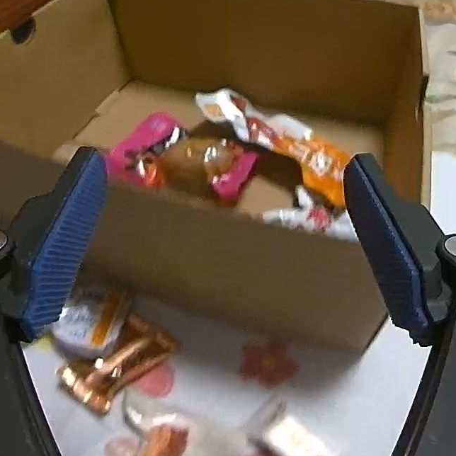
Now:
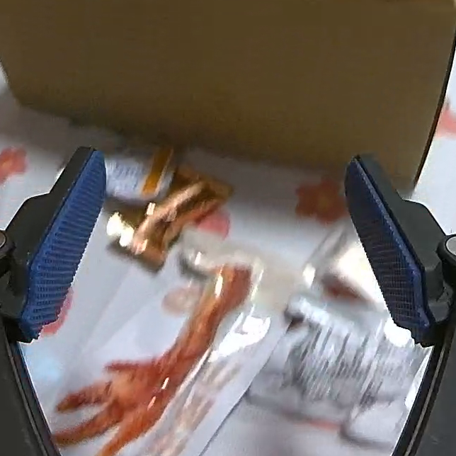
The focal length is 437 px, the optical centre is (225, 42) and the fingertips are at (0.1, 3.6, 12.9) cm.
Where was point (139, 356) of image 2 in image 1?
out of view
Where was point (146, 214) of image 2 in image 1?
[93, 366]
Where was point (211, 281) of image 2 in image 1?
[149, 439]
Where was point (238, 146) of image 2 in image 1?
[189, 298]
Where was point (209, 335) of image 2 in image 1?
out of view
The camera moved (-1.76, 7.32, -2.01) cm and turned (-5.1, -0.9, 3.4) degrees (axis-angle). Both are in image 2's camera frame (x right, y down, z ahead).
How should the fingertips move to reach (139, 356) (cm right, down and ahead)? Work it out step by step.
Match in image 1: out of view, so can't triangulate
Depth by eye ~ 15.2 cm
Right of the camera ~ -3.7 cm
Down from the camera ~ 13.7 cm
Offset = (right, down, depth) - fingertips = (-3.7, 13.7, 15.2) - (0.1, 3.6, 12.9) = (-3.8, 10.1, 2.3) cm
Between the fingers? no
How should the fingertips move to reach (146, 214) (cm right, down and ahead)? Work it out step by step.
Match in image 1: (93, 366)
Lens distortion: too large to triangulate
Depth by eye ~ 21.9 cm
Right of the camera ~ -4.2 cm
Down from the camera ~ 9.2 cm
Offset = (right, down, depth) - fingertips = (-4.2, 9.2, 21.9) - (0.1, 3.6, 12.9) = (-4.3, 5.6, 9.0) cm
Between the fingers? no
